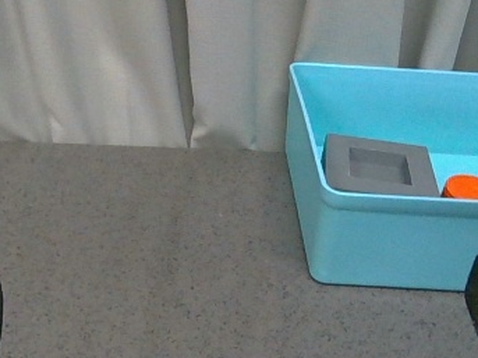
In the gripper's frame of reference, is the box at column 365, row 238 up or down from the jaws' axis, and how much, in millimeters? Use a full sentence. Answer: The up/down move of the end effector in its own frame that lines it up with the box at column 365, row 238 is 190 mm down.
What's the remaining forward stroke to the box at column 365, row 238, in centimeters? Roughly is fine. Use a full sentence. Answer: The approach depth from the fingertips to the box at column 365, row 238 is about 27 cm.
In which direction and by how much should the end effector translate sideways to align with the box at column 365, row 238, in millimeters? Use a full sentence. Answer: Taken left-right from the claw, the box at column 365, row 238 is located 138 mm to the right.
